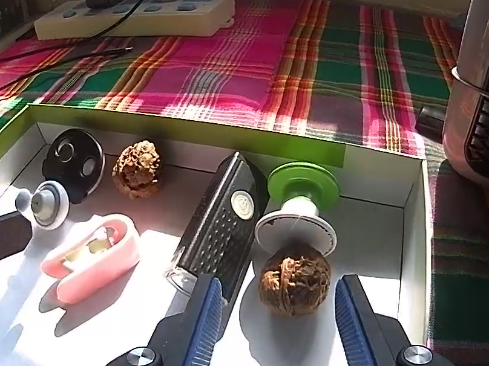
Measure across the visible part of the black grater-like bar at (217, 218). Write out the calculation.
Physical span ≈ 2.7 cm
Edges: (197, 208), (253, 236)
Span in pixels = √((253 - 197)² + (236 - 208)²) = 63 px
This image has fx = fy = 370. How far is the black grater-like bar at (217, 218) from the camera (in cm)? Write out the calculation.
Depth = focal length × physical span / span in pixels = 370 × 2.7 / 63 = 15.9 cm
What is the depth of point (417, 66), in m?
0.300
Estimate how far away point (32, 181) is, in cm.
20.1
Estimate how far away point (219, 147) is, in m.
0.188
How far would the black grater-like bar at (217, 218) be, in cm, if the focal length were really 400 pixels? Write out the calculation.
Depth = focal length × physical span / span in pixels = 400 × 2.7 / 63 = 17.1 cm
